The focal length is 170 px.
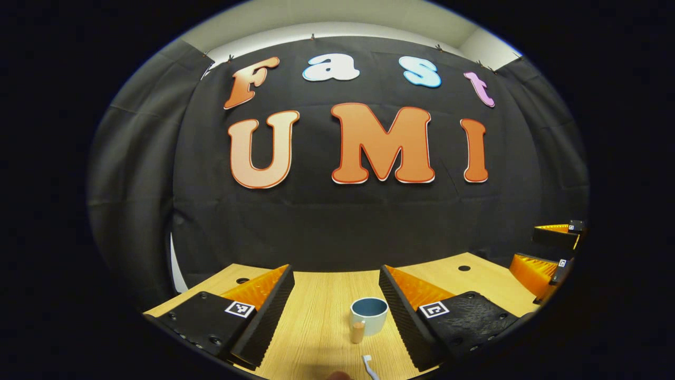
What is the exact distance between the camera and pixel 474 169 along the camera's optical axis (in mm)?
507

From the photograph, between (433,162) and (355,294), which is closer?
(355,294)

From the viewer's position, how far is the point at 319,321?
0.288m

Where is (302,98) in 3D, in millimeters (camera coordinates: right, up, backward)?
(-133, 425, -556)

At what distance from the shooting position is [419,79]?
0.548m

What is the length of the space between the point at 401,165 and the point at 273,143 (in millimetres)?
470

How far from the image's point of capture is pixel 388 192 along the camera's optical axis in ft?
1.892

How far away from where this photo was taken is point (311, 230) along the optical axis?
587mm

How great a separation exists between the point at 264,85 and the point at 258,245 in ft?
2.567

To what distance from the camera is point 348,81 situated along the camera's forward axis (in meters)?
0.550

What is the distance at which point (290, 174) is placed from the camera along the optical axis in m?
0.575

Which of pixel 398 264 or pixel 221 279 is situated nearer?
pixel 221 279

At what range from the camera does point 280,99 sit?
556mm

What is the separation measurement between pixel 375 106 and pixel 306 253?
2.260 feet

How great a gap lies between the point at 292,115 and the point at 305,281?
67.6cm

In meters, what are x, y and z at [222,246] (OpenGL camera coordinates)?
(-0.507, -0.263, -0.597)

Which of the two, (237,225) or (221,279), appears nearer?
(221,279)

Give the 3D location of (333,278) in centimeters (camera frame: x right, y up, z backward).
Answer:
(-0.9, -32.8, -51.6)

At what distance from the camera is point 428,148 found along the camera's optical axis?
557mm

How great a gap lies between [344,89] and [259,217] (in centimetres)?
65.8

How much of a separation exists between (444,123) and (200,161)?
3.583 ft
